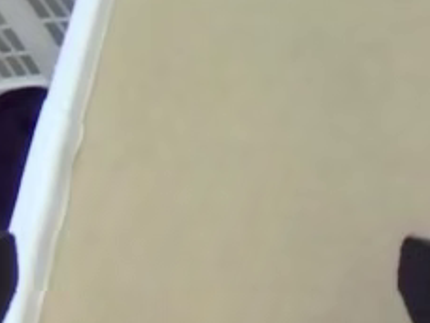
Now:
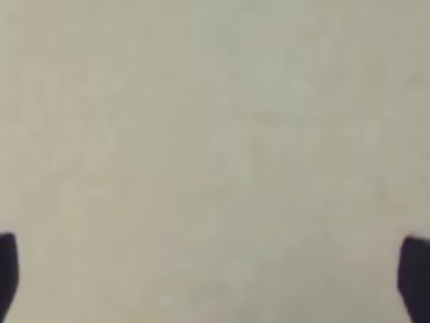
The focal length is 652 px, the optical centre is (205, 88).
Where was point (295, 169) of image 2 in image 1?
[417, 212]
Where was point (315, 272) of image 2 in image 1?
out of view
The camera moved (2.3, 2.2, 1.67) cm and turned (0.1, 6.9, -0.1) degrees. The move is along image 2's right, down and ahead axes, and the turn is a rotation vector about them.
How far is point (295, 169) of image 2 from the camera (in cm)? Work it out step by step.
In image 1: (417, 212)
Lens distortion: too large to triangulate
Depth by eye ≈ 26.5 cm
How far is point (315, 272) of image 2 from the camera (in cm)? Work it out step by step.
In image 1: out of view, so can't triangulate
Depth by eye ≈ 24.0 cm
